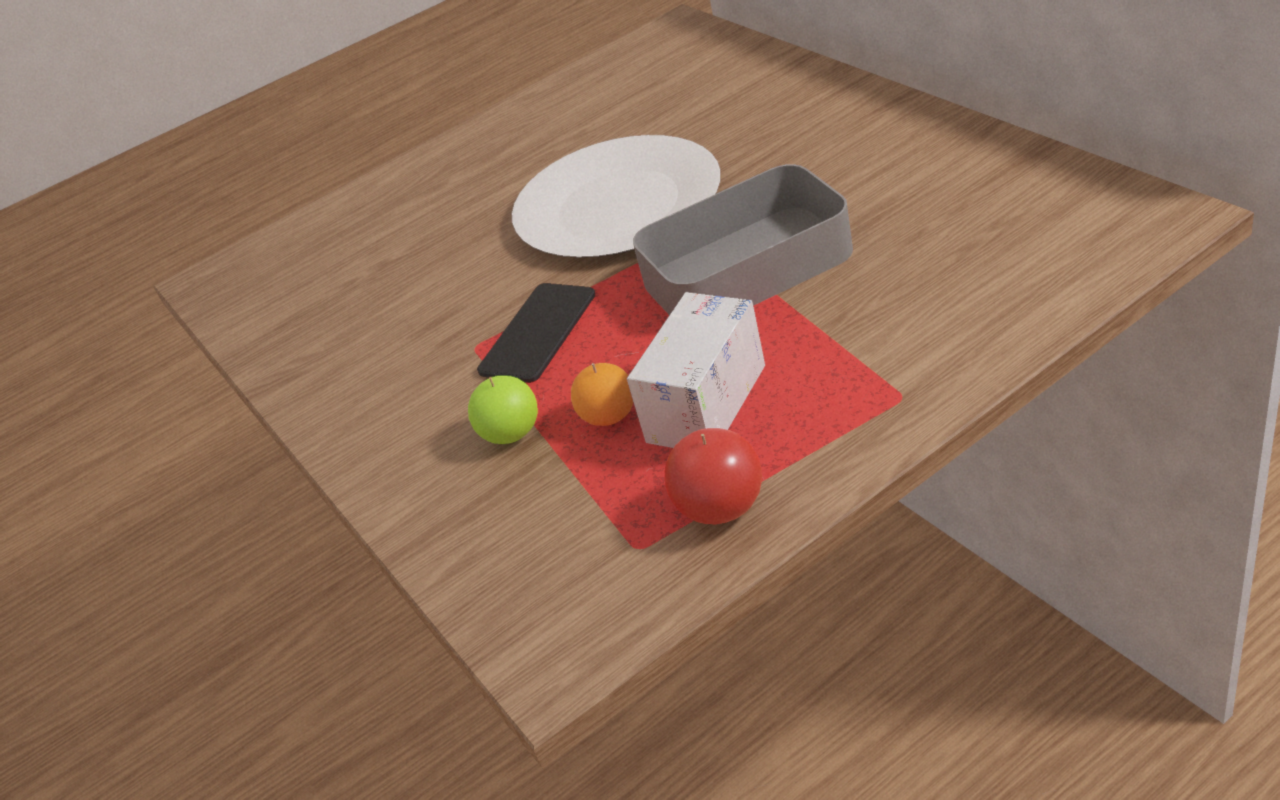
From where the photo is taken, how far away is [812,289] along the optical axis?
1.285 metres

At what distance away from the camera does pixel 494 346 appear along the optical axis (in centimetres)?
131.7

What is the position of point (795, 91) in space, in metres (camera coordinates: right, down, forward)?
(0.197, -0.390, 1.596)

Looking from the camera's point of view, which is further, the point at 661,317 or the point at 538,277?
the point at 538,277

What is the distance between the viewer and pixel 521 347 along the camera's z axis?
1.305 meters

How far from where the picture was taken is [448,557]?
111.3cm

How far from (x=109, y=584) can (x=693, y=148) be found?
171.2 cm

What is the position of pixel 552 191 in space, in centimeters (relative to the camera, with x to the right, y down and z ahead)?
(-10.6, -25.2, 152.2)

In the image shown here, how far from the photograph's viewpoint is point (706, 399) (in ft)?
3.625

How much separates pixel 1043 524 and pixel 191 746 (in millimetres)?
1494

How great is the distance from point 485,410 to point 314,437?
8.67 inches

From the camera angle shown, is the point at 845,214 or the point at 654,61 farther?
the point at 654,61

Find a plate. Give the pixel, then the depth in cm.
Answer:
[612,193], 150.1 cm

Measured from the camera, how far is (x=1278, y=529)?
6.742ft

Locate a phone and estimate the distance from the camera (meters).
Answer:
(537, 332), 1.319 meters

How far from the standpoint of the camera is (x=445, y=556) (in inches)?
43.87

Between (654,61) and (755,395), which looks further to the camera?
(654,61)

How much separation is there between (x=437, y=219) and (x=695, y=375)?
581 mm

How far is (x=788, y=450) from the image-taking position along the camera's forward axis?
111.9 centimetres
